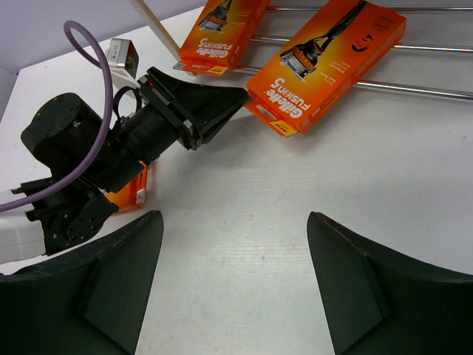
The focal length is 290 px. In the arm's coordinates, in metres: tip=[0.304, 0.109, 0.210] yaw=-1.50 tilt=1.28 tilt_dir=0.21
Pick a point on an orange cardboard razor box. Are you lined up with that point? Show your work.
Orange cardboard razor box: pixel (350, 33)
Going straight down, the gripper lands at: (309, 257)
Gap right in the image ~ 0.081 m
Gap up in the image ~ 0.253 m
Image right, in the arm's axes = (cos(yaw), sin(yaw)) = (cos(-1.50), sin(-1.50)) = (0.071, -0.997)
Image up, in the arm's axes = (-sin(yaw), cos(yaw)) = (0.997, 0.071)
Move = gap right * image right + gap up * image up = 0.081 * (0.071, -0.997) + 0.253 * (0.997, 0.071) = (0.258, -0.063) m
New position = tip + move = (0.304, 0.109) + (0.258, -0.063) = (0.562, 0.046) m
Distance to move = sqrt(0.258**2 + (-0.063)**2) = 0.266 m
Lined up (within 0.02 m)? 0.266 >= 0.02, so no
